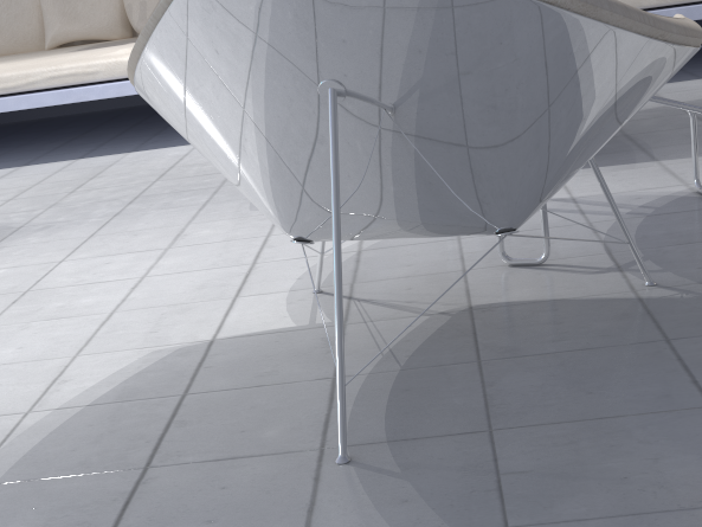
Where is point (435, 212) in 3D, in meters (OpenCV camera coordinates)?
(0.12, -0.07, 1.53)

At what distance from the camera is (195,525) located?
1273 mm

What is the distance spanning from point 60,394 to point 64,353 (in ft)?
0.73

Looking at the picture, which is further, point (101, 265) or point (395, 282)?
point (101, 265)

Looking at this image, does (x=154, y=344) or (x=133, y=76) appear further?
(x=154, y=344)

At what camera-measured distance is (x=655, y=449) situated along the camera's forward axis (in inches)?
50.6

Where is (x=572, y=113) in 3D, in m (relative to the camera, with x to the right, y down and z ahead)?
(0.30, -0.20, 1.41)

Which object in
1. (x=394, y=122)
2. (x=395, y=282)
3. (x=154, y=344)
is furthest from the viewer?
(x=395, y=282)

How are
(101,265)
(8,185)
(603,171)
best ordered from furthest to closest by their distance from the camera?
(8,185) → (603,171) → (101,265)

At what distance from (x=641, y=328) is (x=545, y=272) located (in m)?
0.37

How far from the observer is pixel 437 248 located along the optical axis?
231cm

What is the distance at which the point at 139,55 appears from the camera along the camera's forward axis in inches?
59.7

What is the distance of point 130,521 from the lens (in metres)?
1.31

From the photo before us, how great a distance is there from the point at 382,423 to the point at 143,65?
618 millimetres

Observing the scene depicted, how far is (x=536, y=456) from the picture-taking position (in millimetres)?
1313

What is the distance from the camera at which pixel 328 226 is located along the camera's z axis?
5.29 ft

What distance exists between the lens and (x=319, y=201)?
1.57 m

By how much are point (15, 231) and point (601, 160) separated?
1730 mm

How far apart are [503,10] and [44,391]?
1.02 meters

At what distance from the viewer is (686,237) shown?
83.6 inches

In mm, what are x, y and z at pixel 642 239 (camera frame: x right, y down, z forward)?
(601, -49, 2151)

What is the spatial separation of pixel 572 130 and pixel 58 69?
3257mm

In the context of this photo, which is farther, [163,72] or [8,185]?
[8,185]
